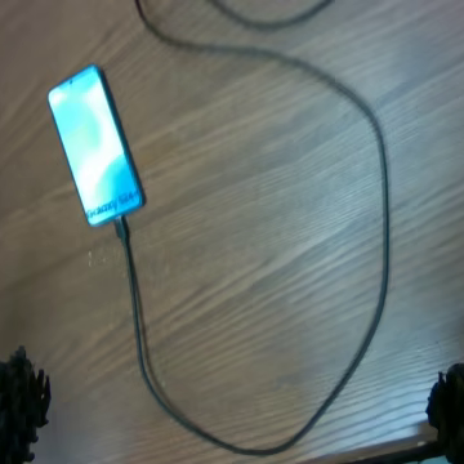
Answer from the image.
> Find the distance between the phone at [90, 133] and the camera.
I'd estimate 440 mm.
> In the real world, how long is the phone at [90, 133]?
It measures roughly 155 mm.
